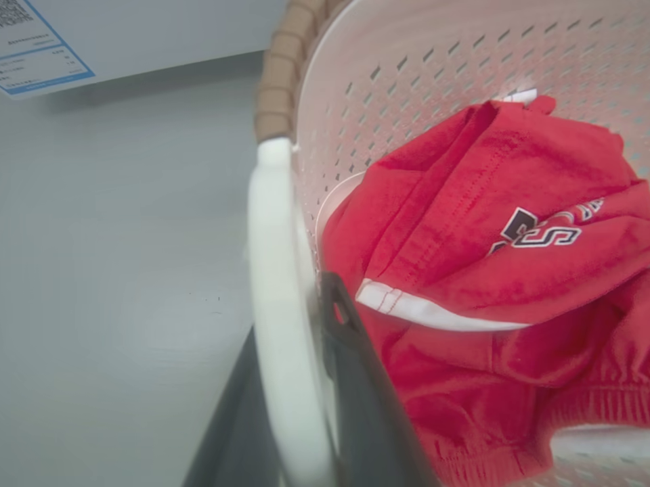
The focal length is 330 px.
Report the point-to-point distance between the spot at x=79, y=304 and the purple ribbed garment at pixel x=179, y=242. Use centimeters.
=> no purple ribbed garment visible
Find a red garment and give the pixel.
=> x=490, y=168
